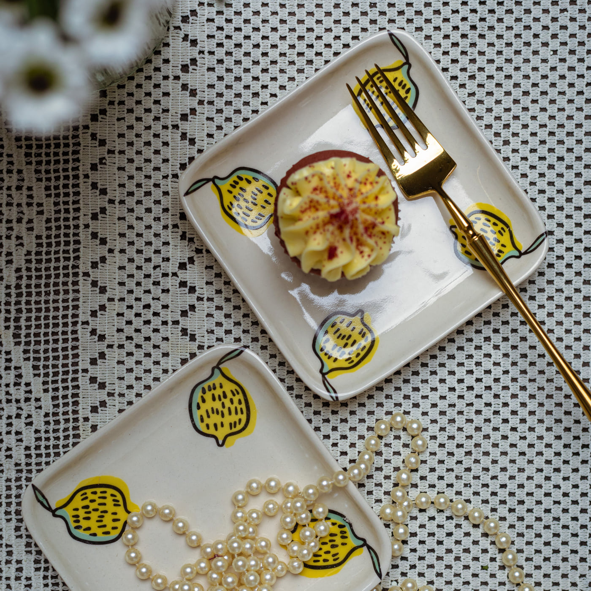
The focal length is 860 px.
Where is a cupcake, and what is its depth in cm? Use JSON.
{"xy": [335, 214], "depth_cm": 35.7}
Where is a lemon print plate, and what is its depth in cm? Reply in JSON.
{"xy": [421, 252], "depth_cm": 38.8}
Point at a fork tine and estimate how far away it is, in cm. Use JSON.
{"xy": [375, 134], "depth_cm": 38.1}
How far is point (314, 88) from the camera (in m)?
0.382
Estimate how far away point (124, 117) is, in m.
0.389
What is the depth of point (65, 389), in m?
0.388
